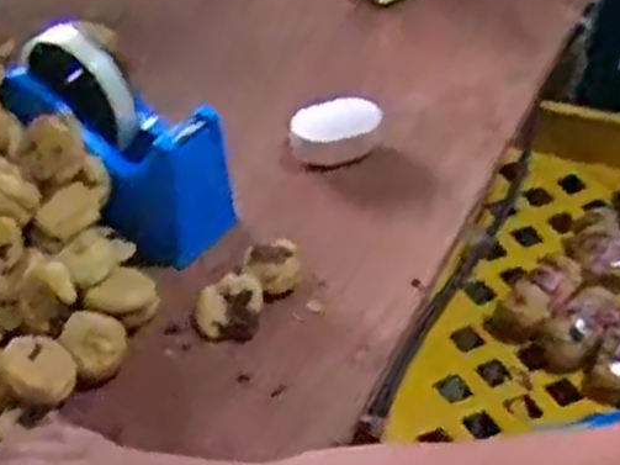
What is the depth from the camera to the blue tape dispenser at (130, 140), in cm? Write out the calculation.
Opposite edges: (41, 31), (221, 239)
Actual size parallel to the image plane ≈ 16.7 cm
Size in pixels = √((221 − 41)² + (239 − 31)²) = 275 px
Focal length ≈ 960 px
Distance from the camera = focal length × actual size ÷ size in pixels = 960 × 16.7 ÷ 275 = 58.3 cm
